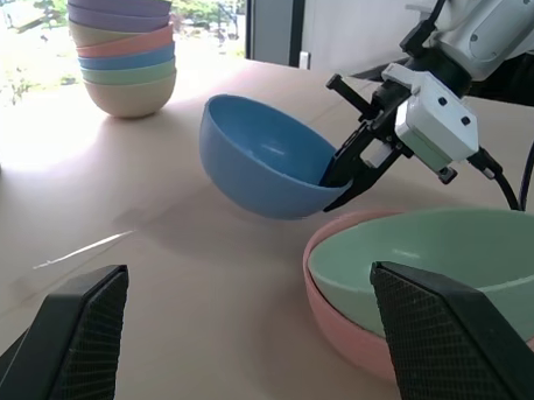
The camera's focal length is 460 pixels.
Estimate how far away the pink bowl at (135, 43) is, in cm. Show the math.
Physical span: about 11.4 cm
Edges: (80, 57), (171, 35)
Apparent span = sqrt((171 - 80)^2 + (57 - 35)^2) = 94 px
Distance from the camera = focal length * physical span / apparent span = 460 * 11.4 / 94 = 55.8 cm
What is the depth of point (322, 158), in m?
0.387
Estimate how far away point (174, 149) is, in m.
0.542
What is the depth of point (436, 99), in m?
0.261
